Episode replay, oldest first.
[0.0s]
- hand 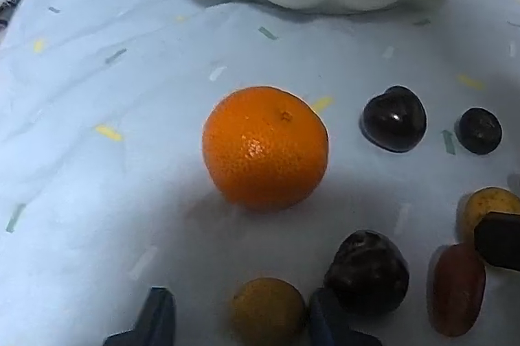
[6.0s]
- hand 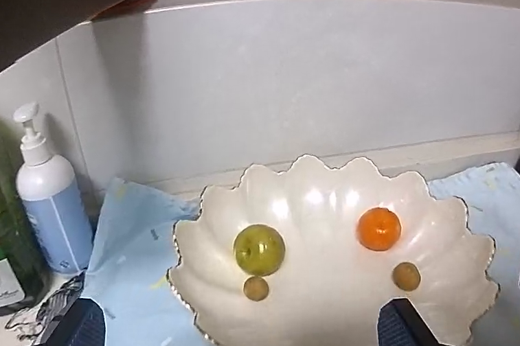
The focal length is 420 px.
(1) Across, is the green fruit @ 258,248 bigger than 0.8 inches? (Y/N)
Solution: Y
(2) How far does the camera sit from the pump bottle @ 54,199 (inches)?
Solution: 14.3 inches or so.
